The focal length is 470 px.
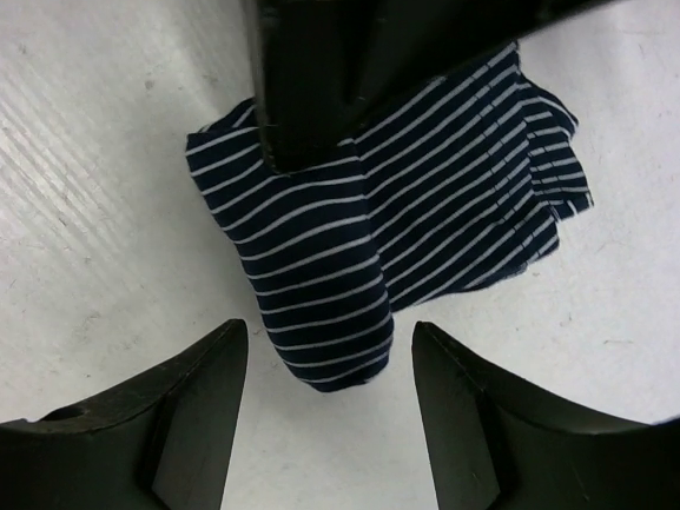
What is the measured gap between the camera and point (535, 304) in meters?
0.24

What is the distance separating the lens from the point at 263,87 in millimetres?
109

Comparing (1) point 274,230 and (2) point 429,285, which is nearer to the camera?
(1) point 274,230

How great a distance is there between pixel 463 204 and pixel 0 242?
0.530 ft

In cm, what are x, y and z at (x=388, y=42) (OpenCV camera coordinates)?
(1.1, -5.0, 10.9)

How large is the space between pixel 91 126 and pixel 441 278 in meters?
0.13

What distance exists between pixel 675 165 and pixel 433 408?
0.21 m

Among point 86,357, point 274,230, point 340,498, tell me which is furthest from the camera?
point 340,498

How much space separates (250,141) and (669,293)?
10.02 inches

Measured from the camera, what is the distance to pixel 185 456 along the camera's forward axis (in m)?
0.09

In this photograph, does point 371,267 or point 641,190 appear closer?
point 371,267

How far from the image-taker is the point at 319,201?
0.15 meters

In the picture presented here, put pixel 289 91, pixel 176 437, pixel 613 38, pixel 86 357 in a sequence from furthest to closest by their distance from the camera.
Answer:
1. pixel 613 38
2. pixel 86 357
3. pixel 289 91
4. pixel 176 437

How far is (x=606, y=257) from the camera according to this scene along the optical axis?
242 millimetres

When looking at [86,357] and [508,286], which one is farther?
[508,286]

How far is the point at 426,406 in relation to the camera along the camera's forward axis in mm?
128

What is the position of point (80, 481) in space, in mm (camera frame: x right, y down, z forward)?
(-29, 26, 51)

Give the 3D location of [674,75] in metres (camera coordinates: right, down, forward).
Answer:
(0.159, -0.085, 0.223)

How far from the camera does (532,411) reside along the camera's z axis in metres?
0.08

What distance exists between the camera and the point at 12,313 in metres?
0.16

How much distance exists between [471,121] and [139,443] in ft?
0.47

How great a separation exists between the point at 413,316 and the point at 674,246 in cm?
15.9

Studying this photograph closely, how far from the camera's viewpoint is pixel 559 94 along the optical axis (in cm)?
20.7
